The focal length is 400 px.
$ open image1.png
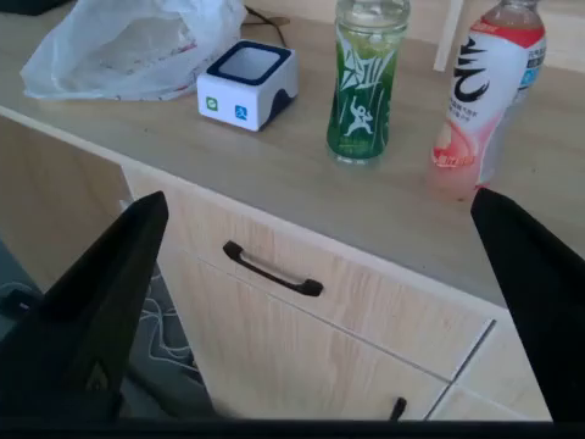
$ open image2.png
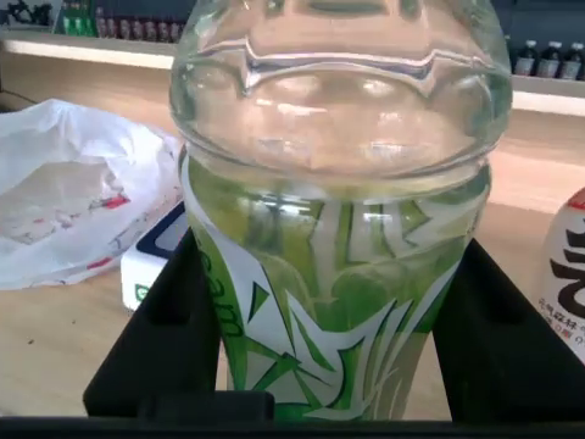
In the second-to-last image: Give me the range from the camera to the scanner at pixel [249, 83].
About 491 millimeters.
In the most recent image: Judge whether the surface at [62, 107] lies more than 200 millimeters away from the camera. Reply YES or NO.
YES.
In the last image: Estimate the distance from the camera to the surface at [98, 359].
About 326 millimeters.
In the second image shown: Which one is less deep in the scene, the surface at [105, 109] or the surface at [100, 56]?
The surface at [100, 56].
